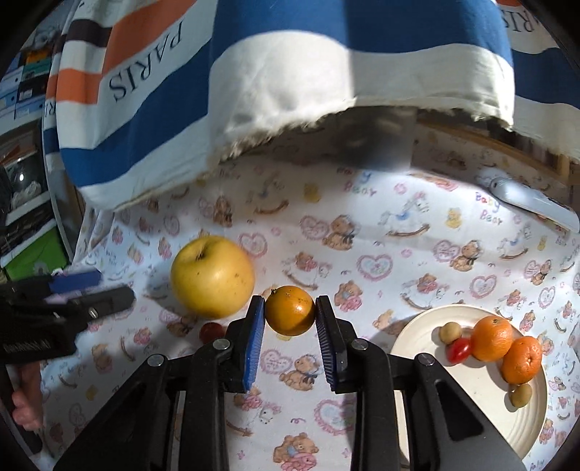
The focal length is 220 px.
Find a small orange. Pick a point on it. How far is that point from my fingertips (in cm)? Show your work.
Where the fingertips would meet: at (291, 305), depth ≈ 12.9 cm
Small orange: at (289, 304), depth ≈ 11.0 cm
Ahead = object depth - fingertip depth = 11.0 - 12.9 = -1.9 cm
Right of the fingertips ≈ -0.2 cm
Down from the fingertips ≈ -0.6 cm
Straight-line distance = √(ahead² + right² + down²) = √((-1.9)² + (-0.2)² + (-0.6)²) = 2.0 cm
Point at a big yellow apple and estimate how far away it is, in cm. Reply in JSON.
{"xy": [212, 272], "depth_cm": 18.3}
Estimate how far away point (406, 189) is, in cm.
16.4
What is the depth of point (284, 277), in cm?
24.8
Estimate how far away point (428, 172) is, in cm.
19.1
